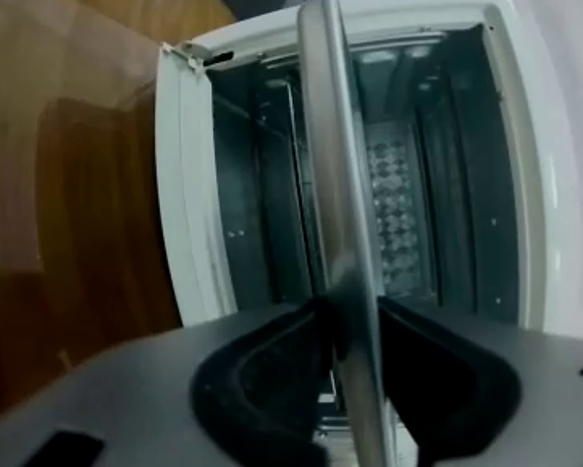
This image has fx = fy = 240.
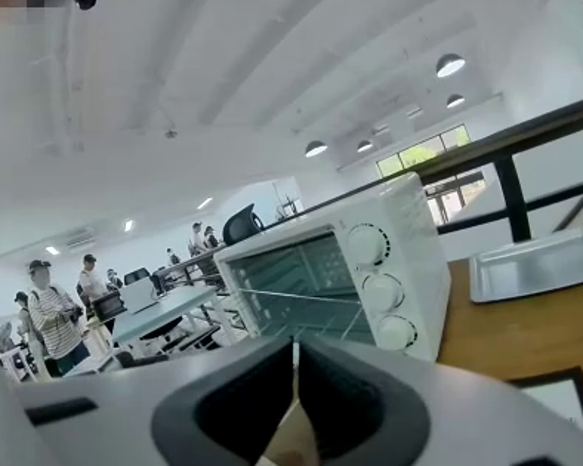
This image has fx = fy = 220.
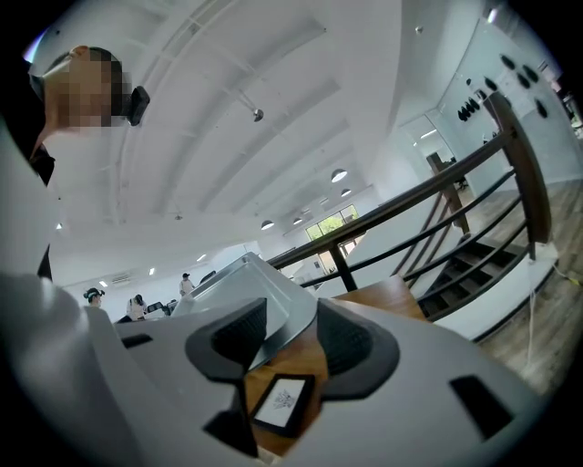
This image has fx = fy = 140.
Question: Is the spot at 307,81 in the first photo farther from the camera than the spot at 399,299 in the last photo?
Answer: No.

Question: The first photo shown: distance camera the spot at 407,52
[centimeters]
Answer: 12.8

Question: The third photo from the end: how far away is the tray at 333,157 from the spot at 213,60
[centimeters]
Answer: 14.7

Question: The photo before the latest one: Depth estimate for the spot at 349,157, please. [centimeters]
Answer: 574.4

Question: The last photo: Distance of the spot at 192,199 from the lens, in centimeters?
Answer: 351.8

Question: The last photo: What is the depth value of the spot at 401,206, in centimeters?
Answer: 54.7

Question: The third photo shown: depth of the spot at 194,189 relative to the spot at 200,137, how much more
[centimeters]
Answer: 117.4

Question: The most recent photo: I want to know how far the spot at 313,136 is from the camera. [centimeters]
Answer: 345.5

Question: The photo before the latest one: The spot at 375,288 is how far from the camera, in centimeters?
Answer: 25.3

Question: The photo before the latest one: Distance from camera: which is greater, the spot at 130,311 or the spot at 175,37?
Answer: spot at 175,37

